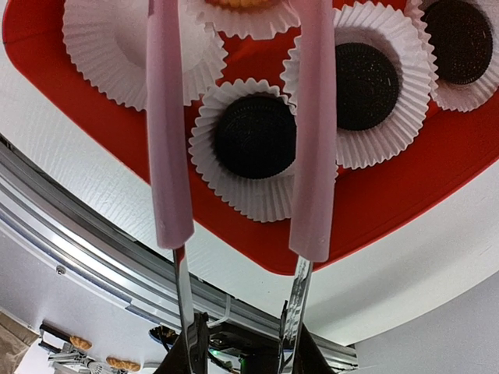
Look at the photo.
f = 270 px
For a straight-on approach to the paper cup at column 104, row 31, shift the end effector 67 mm left and 111 mm up.
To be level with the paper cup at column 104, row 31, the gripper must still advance 69 mm.
